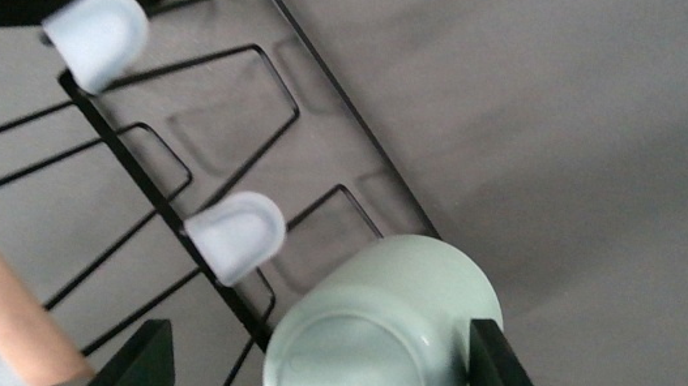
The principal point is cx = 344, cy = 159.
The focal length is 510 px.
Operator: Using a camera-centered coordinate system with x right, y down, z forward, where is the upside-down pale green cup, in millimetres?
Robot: (11, 59, 144)
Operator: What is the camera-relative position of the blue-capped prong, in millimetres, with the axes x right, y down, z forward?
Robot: (-28, 20, 136)
